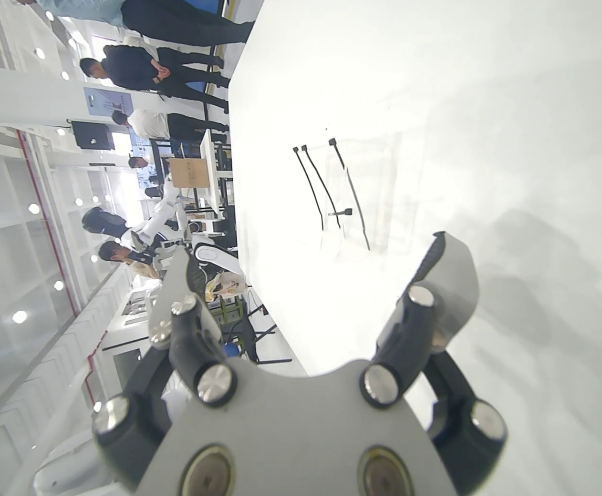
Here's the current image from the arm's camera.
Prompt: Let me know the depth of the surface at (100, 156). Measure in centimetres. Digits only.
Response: 384.3

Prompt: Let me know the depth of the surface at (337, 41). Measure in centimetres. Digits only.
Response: 18.0

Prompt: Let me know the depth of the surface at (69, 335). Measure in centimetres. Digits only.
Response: 374.5

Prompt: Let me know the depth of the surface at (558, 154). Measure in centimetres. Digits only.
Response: 7.7

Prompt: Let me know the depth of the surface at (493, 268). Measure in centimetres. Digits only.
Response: 10.6

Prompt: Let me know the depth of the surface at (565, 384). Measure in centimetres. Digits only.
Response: 8.9

